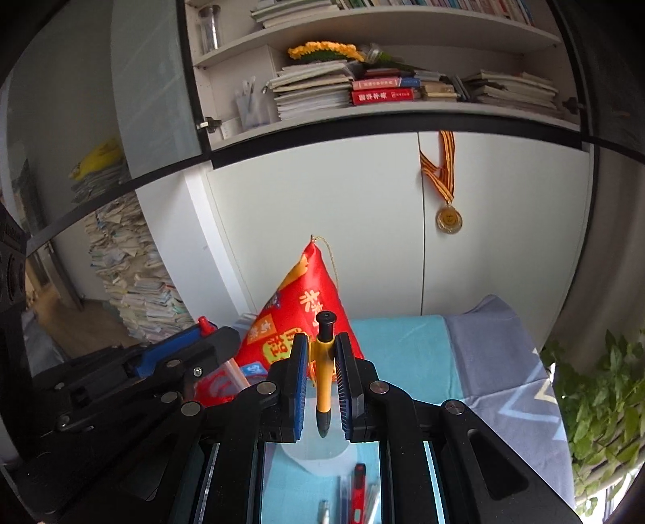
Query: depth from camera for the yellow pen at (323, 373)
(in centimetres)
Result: 12.6 cm.
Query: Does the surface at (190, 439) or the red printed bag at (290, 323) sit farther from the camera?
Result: The red printed bag at (290, 323).
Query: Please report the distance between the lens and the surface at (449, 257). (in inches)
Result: 21.8 in.
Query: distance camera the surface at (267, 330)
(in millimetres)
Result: 300 mm.
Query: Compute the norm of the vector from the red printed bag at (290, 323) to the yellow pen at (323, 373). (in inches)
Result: 6.7 in.
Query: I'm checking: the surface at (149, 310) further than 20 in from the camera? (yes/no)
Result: Yes.
